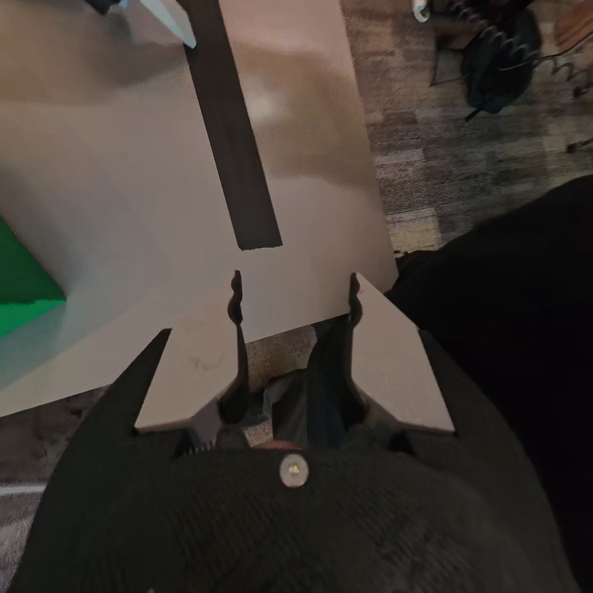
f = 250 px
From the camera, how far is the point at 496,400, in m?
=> ~0.163 meters
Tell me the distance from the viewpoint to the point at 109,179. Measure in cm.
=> ~23.2 centimeters
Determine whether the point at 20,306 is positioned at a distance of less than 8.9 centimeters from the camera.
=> nope
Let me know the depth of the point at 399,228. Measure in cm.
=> ~125.8 centimeters
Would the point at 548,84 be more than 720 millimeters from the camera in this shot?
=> yep
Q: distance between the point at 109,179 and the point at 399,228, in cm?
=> ~126.1 centimeters
